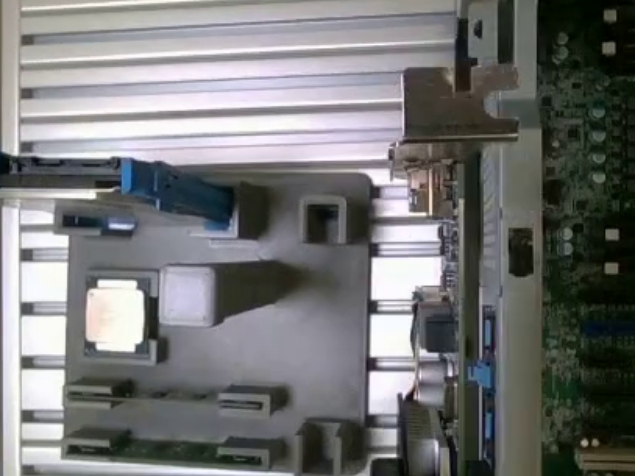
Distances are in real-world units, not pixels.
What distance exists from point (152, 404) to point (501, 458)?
0.887ft

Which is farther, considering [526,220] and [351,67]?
[351,67]

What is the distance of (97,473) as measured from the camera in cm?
46.4

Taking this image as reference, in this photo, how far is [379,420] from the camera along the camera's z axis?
422 millimetres

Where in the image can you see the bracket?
(454,127)

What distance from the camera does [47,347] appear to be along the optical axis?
472 millimetres

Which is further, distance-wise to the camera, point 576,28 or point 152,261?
point 152,261

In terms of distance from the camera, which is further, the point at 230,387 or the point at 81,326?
the point at 81,326

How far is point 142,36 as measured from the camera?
465 millimetres

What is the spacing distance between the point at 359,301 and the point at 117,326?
16.8cm

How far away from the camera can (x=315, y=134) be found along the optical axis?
1.434 ft

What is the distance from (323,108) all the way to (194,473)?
275 mm

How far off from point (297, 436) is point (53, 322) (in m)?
0.207

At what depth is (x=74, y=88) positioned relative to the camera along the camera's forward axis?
47.6cm

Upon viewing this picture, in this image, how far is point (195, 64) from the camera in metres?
0.456

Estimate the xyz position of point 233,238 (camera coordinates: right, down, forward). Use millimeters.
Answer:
(-54, 0, 409)

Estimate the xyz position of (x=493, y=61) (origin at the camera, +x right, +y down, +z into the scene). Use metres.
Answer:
(0.077, -0.077, 0.261)

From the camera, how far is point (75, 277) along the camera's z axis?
0.462 metres
